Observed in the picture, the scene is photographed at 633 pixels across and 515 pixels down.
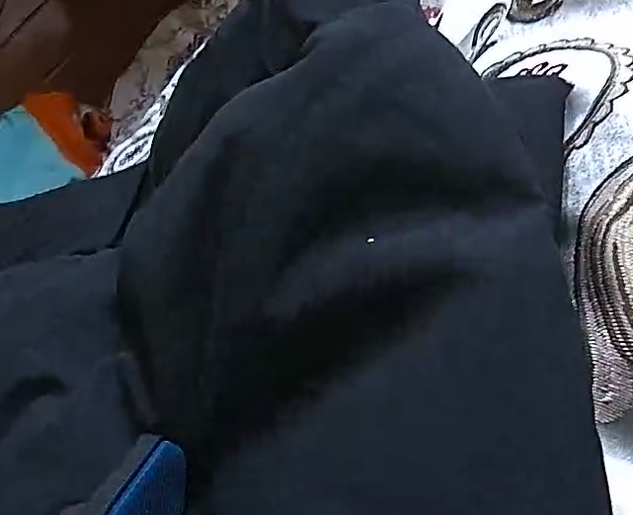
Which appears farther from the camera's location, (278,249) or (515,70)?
(515,70)

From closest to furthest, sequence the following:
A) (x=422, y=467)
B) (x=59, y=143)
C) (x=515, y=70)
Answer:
(x=422, y=467)
(x=515, y=70)
(x=59, y=143)

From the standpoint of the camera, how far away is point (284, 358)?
11.5cm

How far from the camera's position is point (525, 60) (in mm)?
186

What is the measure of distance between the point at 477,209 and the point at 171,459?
3.07 inches

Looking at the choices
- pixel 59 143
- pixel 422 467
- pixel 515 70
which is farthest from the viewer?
pixel 59 143

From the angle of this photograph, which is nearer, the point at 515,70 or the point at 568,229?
the point at 568,229

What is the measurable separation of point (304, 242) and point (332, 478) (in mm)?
46

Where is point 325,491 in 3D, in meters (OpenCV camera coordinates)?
(0.000, 0.040, 0.099)

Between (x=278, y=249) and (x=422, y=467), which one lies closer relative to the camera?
(x=422, y=467)

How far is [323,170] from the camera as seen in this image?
0.404ft

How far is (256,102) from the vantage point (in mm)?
135

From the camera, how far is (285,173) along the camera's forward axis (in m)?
0.126

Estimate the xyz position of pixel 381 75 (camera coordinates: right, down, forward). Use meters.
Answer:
(0.013, -0.039, 0.126)

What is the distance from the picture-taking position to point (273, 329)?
116mm

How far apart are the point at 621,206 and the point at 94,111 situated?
119.7 cm

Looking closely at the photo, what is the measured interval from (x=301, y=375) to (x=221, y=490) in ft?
0.094

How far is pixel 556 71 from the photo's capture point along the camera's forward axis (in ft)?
0.559

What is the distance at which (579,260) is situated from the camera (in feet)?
0.418

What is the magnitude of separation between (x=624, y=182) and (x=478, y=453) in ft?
0.253

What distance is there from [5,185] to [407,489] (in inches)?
45.94

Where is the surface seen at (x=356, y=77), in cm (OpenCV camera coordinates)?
(0.8, -3.9, 12.8)

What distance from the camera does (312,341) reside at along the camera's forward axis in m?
0.112
